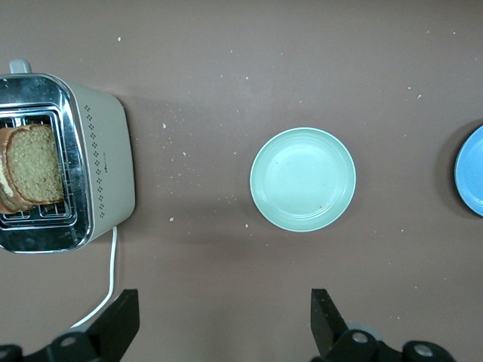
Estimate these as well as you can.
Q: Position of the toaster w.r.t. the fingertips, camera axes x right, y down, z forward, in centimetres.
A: (-21.2, -15.5, 24.6)
